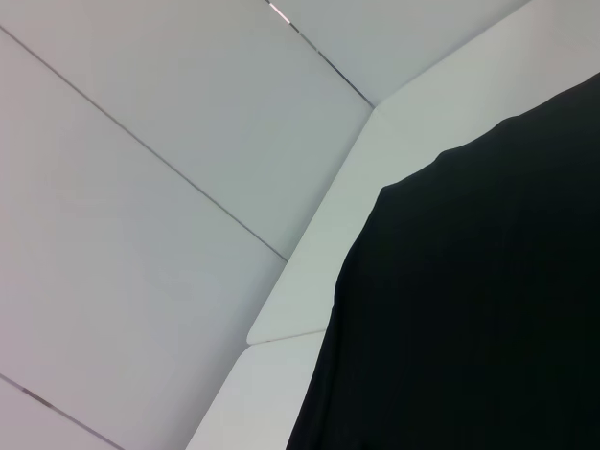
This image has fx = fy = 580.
**Question:** how far away is the spot at (218, 304) from the camera in this shot
Options: 23 cm | 94 cm | 47 cm
**Answer:** 94 cm

**Question:** whats closer to the camera the spot at (385, 90) or the spot at (568, 129)
Options: the spot at (385, 90) | the spot at (568, 129)
**Answer:** the spot at (568, 129)

**Question:** Is it more than 100 cm from the camera to the spot at (130, 348)?
Options: Yes | No
**Answer:** No

